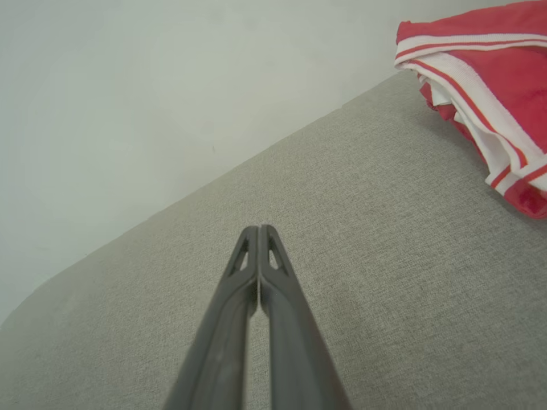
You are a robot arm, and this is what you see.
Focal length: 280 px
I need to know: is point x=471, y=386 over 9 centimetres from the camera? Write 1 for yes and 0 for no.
1

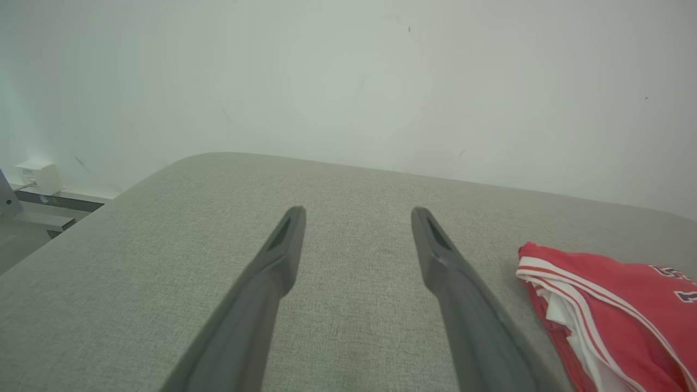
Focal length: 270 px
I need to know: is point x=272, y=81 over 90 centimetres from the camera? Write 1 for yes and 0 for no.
0

